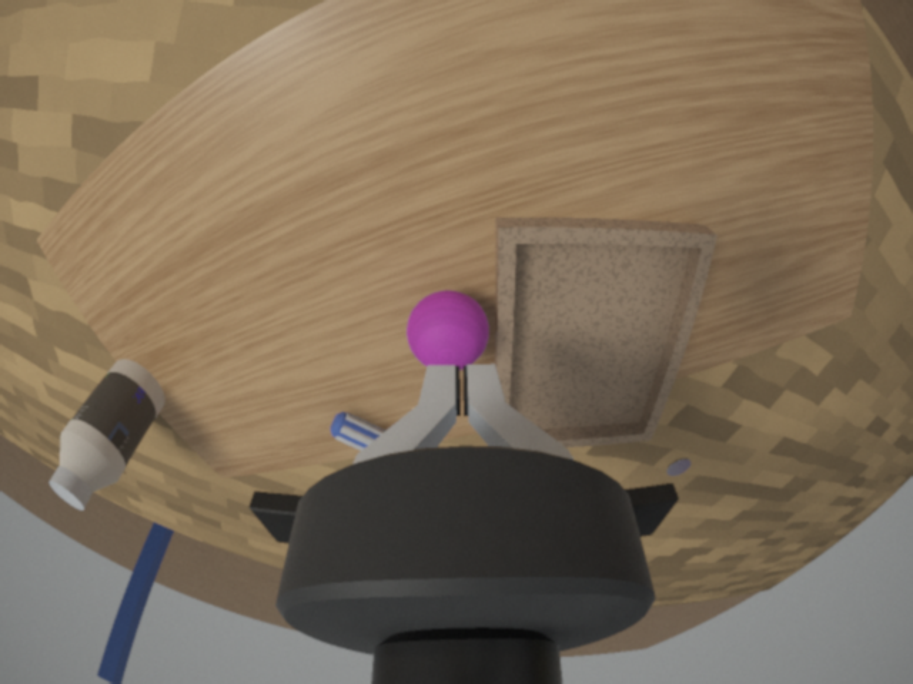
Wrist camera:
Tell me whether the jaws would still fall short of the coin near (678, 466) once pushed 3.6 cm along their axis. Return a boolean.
true

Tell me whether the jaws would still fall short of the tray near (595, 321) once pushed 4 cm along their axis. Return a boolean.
true

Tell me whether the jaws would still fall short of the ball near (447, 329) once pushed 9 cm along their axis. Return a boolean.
false

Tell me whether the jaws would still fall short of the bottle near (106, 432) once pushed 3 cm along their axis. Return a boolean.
false

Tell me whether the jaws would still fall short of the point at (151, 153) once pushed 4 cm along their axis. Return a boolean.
true

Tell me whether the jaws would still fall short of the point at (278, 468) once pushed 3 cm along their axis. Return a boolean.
true

